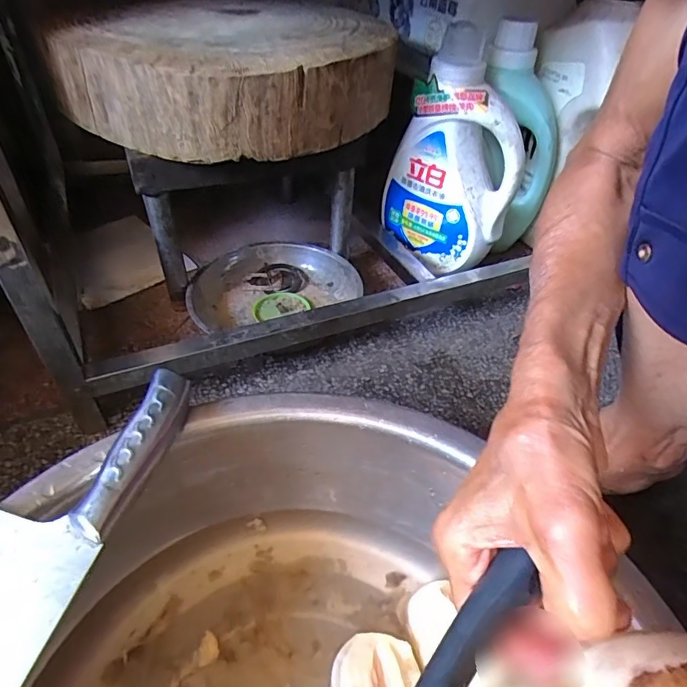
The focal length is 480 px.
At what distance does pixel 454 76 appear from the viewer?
0.542 m

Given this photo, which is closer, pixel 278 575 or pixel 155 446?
pixel 155 446

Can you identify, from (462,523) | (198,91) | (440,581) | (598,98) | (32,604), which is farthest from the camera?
(598,98)

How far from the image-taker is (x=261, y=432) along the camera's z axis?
365mm

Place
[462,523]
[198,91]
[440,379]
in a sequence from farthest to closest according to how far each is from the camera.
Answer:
[440,379]
[198,91]
[462,523]

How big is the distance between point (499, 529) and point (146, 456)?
21.1cm

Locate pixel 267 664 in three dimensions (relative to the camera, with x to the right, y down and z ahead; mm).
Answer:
(-53, 222, 332)

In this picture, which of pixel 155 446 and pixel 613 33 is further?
pixel 613 33

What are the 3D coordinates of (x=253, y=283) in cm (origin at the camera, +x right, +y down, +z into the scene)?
(-12.5, -8.3, 66.1)

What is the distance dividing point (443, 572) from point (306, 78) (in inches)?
17.34

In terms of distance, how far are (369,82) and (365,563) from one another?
46.9 cm

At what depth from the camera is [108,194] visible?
776 mm

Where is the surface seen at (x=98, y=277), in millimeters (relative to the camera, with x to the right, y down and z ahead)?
(-329, -88, 641)

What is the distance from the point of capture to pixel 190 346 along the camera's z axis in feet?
1.544

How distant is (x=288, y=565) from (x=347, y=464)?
9.4 centimetres

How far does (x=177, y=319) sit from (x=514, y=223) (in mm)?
509

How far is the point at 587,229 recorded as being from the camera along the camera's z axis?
0.931ft

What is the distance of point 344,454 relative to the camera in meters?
0.378

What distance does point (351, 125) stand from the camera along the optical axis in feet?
1.710

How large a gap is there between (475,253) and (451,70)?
22.3 centimetres

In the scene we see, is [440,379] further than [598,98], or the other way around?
[598,98]

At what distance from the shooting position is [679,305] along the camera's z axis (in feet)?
0.733

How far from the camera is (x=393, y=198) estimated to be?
67.9 centimetres
